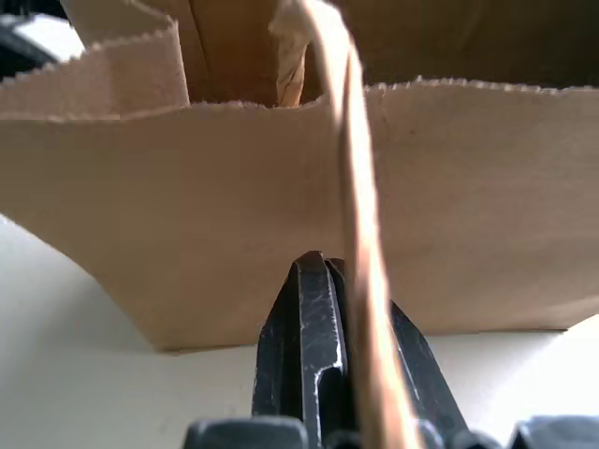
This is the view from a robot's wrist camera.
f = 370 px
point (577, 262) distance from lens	12 centimetres.
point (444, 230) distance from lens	10 centimetres.
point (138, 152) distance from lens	7 centimetres.
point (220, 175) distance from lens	8 centimetres.
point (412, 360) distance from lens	6 centimetres.
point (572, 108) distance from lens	7 centimetres.
